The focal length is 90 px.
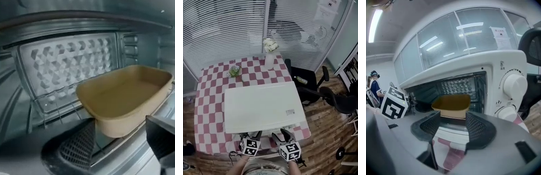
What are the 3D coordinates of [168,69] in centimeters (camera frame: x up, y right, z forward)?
(3.8, 19.3, 16.0)

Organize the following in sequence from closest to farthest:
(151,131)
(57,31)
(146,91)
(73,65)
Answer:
(151,131) < (146,91) < (57,31) < (73,65)

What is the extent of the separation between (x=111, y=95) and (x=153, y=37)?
18.4 centimetres

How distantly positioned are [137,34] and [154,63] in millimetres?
102

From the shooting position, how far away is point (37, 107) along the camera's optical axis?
255 millimetres

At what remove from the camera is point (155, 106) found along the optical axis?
0.111 meters

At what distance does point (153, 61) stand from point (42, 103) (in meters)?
0.332

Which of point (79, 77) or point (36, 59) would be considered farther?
point (79, 77)

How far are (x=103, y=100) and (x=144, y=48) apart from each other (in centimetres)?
18.7

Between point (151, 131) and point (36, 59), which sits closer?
point (151, 131)

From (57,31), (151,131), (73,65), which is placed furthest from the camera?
(73,65)

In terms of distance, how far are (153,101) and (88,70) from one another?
0.707 feet

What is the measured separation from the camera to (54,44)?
222 mm

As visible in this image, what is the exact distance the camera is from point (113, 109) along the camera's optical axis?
15.8 cm

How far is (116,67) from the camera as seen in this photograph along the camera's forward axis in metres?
0.323

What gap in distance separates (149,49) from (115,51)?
5.09 inches

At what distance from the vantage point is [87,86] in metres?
0.183

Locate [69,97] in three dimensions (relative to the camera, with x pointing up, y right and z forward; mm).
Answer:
(-30, -55, 293)

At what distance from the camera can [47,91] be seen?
0.864ft

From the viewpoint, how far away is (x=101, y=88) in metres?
0.196

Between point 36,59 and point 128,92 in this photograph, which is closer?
point 128,92

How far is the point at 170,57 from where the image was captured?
0.145 meters

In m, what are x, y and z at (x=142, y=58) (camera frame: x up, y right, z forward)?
(0.084, 0.160, 0.226)
